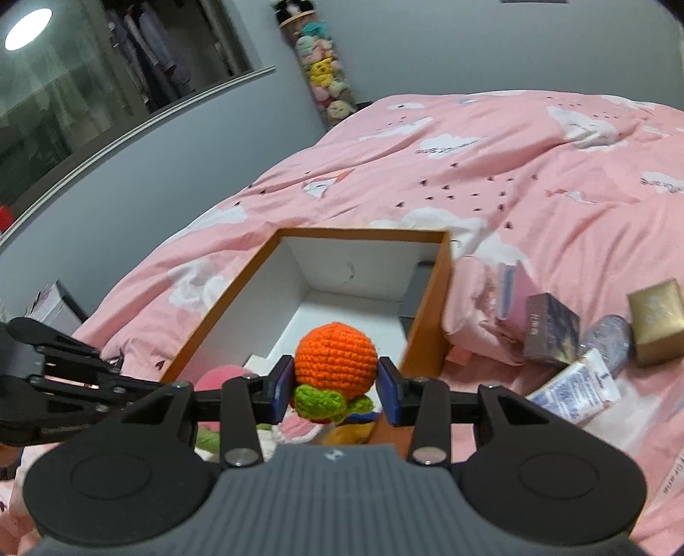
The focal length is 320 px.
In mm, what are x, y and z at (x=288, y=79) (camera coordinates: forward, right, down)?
(1843, -330, -1429)

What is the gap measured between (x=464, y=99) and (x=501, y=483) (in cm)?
126.6

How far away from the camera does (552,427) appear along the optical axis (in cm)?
5.8

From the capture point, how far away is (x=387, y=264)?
361 millimetres

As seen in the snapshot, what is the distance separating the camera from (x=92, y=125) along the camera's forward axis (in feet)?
3.46

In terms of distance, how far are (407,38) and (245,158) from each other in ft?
4.23

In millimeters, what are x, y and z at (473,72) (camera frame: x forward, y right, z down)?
(1497, 831, -1314)

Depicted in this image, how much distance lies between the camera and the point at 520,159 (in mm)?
515

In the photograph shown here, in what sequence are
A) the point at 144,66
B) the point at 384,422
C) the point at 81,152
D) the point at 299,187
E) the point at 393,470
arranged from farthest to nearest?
the point at 144,66
the point at 81,152
the point at 299,187
the point at 384,422
the point at 393,470

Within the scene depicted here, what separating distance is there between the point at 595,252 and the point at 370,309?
299mm

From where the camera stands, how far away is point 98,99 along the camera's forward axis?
3.415 ft

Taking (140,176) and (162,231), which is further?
(162,231)

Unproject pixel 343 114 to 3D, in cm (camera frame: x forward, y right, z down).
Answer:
(202.8, 4.2, -122.1)

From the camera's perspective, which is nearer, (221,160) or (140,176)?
(140,176)

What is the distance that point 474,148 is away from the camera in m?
0.56

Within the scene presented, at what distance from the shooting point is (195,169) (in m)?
1.46

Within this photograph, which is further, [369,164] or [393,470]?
[369,164]

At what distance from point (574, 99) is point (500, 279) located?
2.591ft

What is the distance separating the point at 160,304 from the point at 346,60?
2170 millimetres

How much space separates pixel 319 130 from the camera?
7.119ft

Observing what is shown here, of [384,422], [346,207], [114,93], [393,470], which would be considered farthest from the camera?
[114,93]

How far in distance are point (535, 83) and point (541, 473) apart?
2116mm

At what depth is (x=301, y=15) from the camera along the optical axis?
154.8cm
